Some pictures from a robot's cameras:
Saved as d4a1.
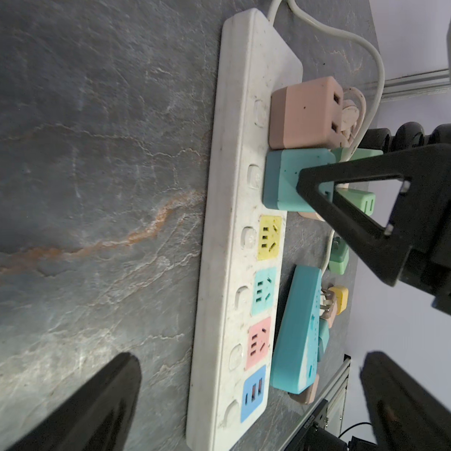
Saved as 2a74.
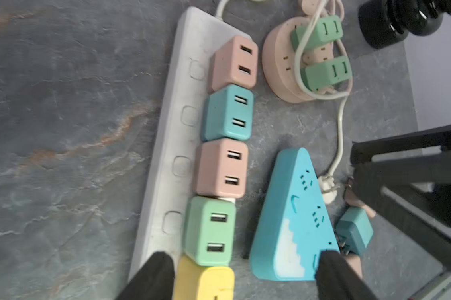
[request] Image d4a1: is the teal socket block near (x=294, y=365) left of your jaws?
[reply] no
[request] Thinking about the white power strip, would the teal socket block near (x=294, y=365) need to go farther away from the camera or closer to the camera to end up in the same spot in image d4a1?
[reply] closer
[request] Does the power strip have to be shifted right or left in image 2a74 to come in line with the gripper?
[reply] right
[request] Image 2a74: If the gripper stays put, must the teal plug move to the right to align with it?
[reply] yes
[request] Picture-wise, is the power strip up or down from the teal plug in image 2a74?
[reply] up
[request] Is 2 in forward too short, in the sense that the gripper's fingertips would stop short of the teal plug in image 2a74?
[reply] yes
